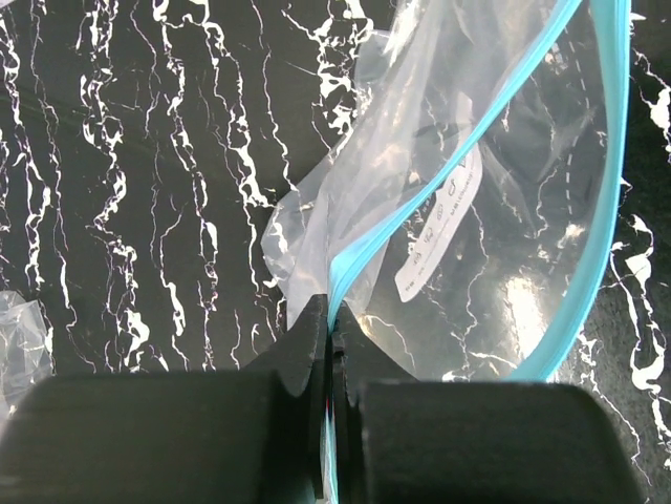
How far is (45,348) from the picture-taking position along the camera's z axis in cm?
45.3

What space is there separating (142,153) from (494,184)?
34.3cm

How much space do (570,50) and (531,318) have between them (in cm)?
20.2

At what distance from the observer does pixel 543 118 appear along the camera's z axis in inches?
12.09

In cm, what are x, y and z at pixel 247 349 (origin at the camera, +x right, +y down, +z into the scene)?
(-8.2, 8.6, 37.7)

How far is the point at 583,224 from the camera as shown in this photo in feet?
0.97

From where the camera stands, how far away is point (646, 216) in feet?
0.93

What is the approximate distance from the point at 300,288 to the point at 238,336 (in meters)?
0.08

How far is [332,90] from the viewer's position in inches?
14.02

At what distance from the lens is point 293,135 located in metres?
0.37

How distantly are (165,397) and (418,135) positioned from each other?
0.33 m

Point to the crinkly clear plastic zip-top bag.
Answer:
[472,210]

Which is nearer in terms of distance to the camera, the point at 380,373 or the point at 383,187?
the point at 380,373

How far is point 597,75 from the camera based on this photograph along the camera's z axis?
298 mm

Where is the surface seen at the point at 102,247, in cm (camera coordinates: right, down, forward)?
(-25.0, -0.9, 43.3)

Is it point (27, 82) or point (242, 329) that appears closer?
point (242, 329)

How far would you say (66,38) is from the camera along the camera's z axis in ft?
1.49

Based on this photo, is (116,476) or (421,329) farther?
(421,329)
